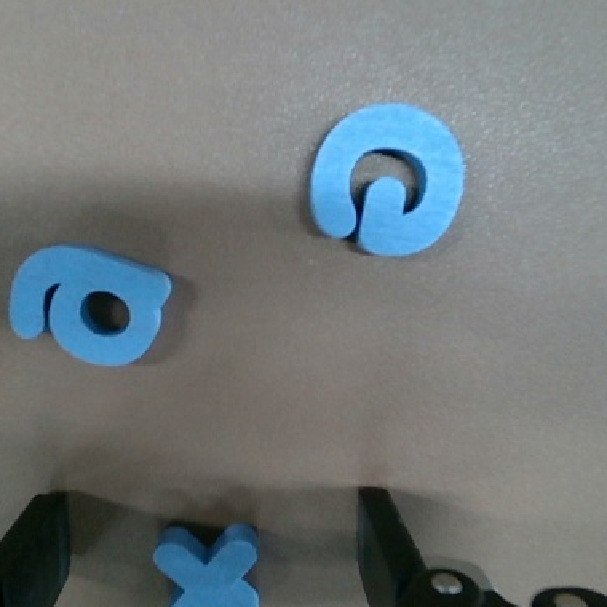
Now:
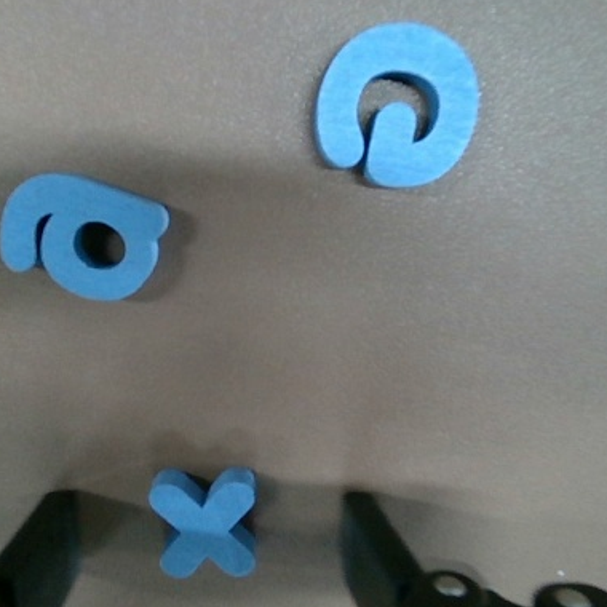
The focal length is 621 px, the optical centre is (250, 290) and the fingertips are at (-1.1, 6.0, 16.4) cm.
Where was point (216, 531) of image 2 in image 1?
[220, 587]
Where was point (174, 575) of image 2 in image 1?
out of view
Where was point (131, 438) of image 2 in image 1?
[136, 495]
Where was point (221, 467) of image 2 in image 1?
[224, 523]
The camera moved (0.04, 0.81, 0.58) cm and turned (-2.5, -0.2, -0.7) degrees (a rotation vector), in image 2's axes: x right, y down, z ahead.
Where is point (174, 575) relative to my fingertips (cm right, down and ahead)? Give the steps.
Match in image 1: out of view, so can't triangulate
Depth by eye ≈ 14.4 cm
Right of the camera = (x − centre x) × depth ÷ focal length = (174 − 250) × 14.4 ÷ 621 = -1.8 cm
Down from the camera = (y − centre y) × depth ÷ focal length = (575 − 290) × 14.4 ÷ 621 = 6.6 cm
Offset = (right, down, depth) − fingertips = (-1.8, 6.6, 14.4) − (-1.1, 6.0, 16.4) = (-0.7, 0.6, -2.0) cm
Between the fingers? yes
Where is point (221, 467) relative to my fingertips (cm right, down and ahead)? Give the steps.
Match in image 1: (224, 523)
Lens distortion: small
With the camera's turn undone = (224, 523) rotated by (2.5, 0.2, 0.7) degrees = (224, 492)
Shift in y = 492 − 467 = 25 px
Pixels from centre = 492 − 290 = 202 px
Depth = (focal length × move down − pixels from centre × move ahead) ÷ shift = (621 × 0.81 − 202 × 0.58) ÷ 25 = (503.01 − 117.16) ÷ 25 = 385.85 ÷ 25 = 15.4 cm
Right of the camera = (x − centre x) × depth ÷ focal length = (221 − 250) × 15.4 ÷ 621 = -0.7 cm
Down from the camera = (y − centre y) × depth ÷ focal length = (467 − 290) × 15.4 ÷ 621 = 4.4 cm
Offset = (right, down, depth) − fingertips = (-0.7, 4.4, 15.4) − (-1.1, 6.0, 16.4) = (0.4, -1.6, -1.0) cm
Between the fingers? maybe
